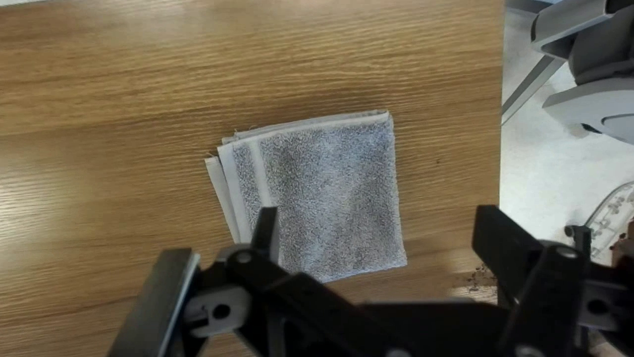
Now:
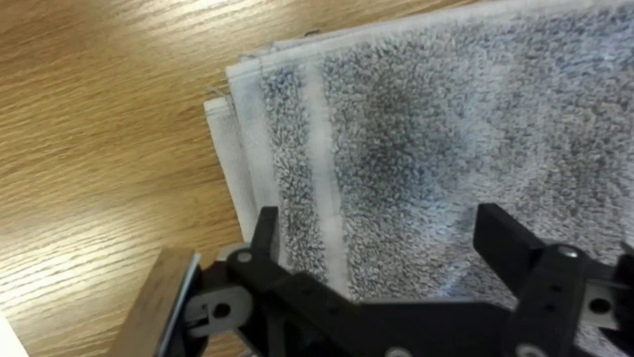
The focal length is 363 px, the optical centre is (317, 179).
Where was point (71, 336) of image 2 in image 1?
out of view
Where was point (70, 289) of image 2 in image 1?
out of view
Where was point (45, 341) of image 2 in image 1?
out of view
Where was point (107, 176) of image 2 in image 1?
out of view
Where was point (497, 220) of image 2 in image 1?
on the gripper
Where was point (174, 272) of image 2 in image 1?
on the gripper
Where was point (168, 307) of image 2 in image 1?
on the gripper
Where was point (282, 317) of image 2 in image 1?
on the gripper
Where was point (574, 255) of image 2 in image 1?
on the gripper
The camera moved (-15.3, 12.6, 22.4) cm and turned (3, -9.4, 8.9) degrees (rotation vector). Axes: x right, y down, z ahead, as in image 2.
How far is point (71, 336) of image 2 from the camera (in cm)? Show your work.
In image 1: out of view, so can't triangulate
Depth ≈ 21.2 cm
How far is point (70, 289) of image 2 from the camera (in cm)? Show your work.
In image 1: out of view, so can't triangulate
Depth ≈ 19.8 cm
